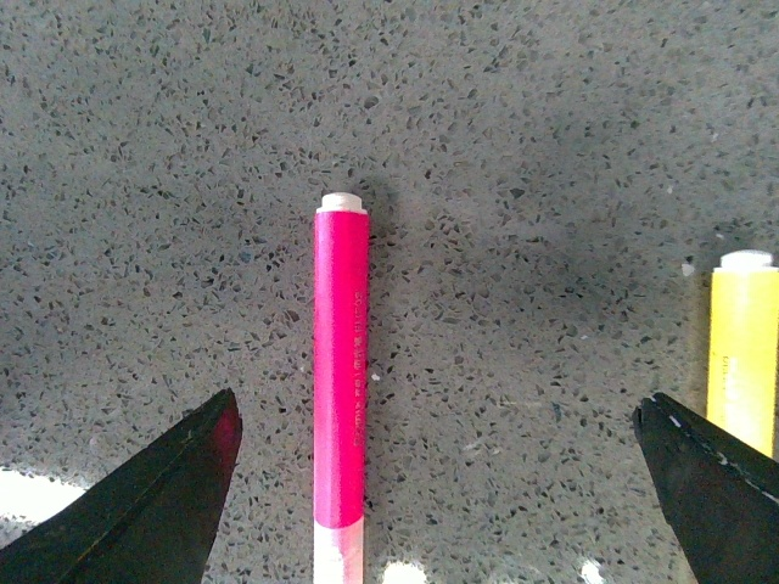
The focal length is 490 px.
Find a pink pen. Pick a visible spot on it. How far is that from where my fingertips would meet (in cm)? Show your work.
Where the fingertips would meet: pixel (428, 406), depth ≈ 10.0 cm
Pink pen: pixel (342, 218), depth ≈ 13.9 cm
Ahead = object depth - fingertip depth = 13.9 - 10.0 = 3.9 cm
Right of the fingertips ≈ -2.1 cm
Down from the fingertips ≈ -4.5 cm
Distance = √(ahead² + right² + down²) = √(3.9² + (-2.1)² + (-4.5)²) = 6.3 cm
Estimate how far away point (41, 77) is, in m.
0.165
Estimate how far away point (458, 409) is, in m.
0.151
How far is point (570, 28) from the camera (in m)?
0.145
